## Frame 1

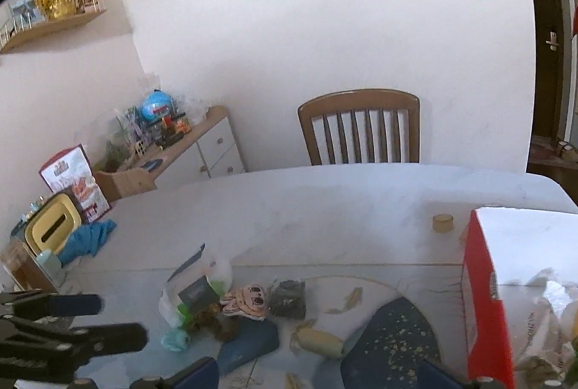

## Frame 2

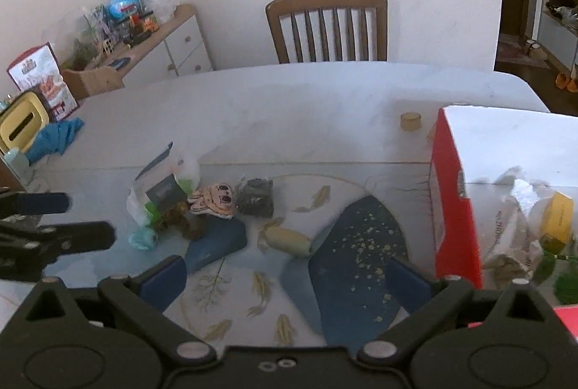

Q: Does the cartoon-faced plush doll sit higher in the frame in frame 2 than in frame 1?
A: yes
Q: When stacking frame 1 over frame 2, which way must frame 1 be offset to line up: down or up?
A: up
